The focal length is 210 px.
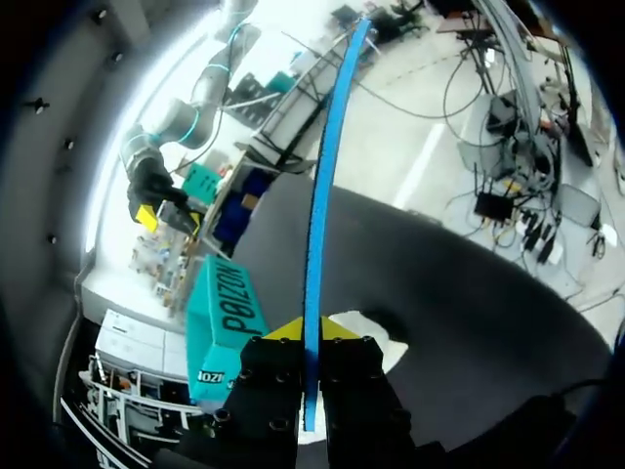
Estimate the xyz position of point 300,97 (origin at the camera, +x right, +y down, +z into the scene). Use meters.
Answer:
(-0.207, -2.247, 2.699)

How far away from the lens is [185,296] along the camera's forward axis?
2.760 m

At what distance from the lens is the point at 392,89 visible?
179.5 cm

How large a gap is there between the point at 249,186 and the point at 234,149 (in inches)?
24.95

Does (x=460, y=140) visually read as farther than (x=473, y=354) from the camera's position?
Yes

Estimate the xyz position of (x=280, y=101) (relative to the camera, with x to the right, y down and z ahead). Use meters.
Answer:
(-0.420, -1.780, 2.203)

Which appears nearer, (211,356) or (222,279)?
(211,356)

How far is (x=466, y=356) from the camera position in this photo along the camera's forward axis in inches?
6.76

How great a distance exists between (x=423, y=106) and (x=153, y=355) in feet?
14.207

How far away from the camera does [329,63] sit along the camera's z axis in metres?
2.599

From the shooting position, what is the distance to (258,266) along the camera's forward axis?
671 millimetres

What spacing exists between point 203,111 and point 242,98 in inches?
87.50

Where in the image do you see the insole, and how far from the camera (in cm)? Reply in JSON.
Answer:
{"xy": [321, 195], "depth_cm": 7.8}

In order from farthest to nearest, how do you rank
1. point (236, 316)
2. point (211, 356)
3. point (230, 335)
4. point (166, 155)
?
1. point (166, 155)
2. point (236, 316)
3. point (230, 335)
4. point (211, 356)

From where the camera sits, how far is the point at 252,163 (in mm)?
2387

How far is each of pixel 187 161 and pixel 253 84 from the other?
4.269 feet

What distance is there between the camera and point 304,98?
273.3 centimetres

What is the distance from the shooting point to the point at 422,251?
28.4 centimetres
